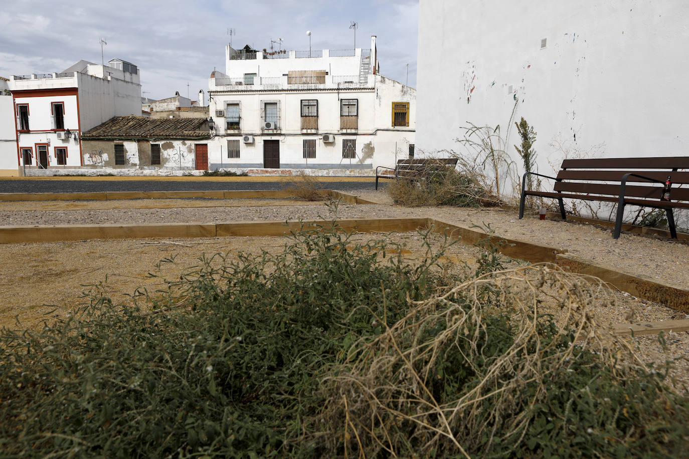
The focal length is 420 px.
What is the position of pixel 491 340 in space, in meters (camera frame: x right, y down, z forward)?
(0.50, 0.38, 1.43)

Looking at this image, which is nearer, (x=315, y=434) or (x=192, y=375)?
(x=315, y=434)

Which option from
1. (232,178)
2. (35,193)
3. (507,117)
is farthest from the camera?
(232,178)

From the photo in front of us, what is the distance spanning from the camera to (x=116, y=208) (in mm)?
6824

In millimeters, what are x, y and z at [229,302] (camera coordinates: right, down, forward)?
(-479, 307, 1764)

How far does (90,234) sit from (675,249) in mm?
5401

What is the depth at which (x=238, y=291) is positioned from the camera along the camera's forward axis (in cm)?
190

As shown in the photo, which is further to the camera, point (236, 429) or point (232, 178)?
point (232, 178)

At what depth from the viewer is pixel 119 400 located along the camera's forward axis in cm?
125

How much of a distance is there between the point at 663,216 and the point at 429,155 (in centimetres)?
586

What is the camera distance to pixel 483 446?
1.18m

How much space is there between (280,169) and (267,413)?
91.5ft

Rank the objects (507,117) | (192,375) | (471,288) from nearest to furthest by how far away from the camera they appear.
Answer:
1. (192,375)
2. (471,288)
3. (507,117)

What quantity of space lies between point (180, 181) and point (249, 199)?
28.1 ft

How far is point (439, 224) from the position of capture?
4.67 m

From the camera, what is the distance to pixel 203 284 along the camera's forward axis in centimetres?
179

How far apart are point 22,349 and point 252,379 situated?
870mm

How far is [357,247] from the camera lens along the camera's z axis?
2059 mm

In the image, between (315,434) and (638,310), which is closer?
(315,434)

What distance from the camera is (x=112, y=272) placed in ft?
10.1

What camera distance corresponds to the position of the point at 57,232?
4242mm

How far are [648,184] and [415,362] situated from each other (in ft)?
14.8

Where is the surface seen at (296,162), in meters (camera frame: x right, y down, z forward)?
(-3.31, -4.58, 28.84)
